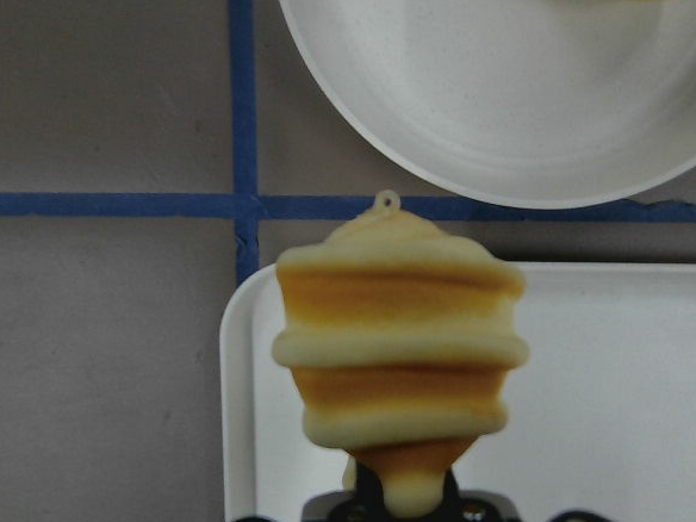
what depth is the spot at column 76, row 148 at
Use a full sentence.
Answer:
Seen from the camera, the spot at column 76, row 148 lies at a depth of 23.3 cm.
Where along the depth axis is the spot at column 448, row 17, counting from the camera? Use a full sentence.
Answer:
The distance between the lens and the spot at column 448, row 17 is 21.7 cm.
Any idea how far the spot at column 470, row 473 is from the spot at column 38, row 112? Use a full sentence.
Answer:
A string stretched from the spot at column 470, row 473 to the spot at column 38, row 112 would measure 23.9 cm.
Would you say the spot at column 626, row 134 lies more than 9 cm from where the camera is? Write 1 for yes and 0 for no.
Answer:
1
